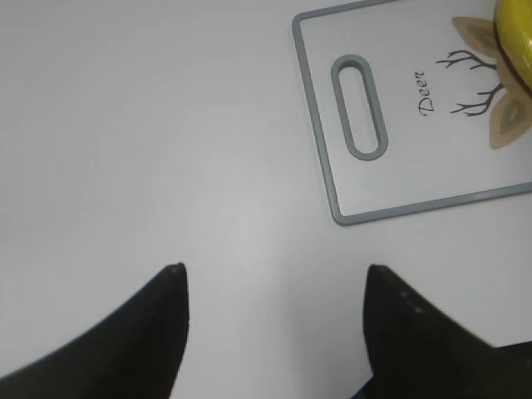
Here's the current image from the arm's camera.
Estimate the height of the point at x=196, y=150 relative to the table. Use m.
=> approximately 0.000 m
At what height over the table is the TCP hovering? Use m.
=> approximately 0.274 m
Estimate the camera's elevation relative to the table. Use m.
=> approximately 0.398 m
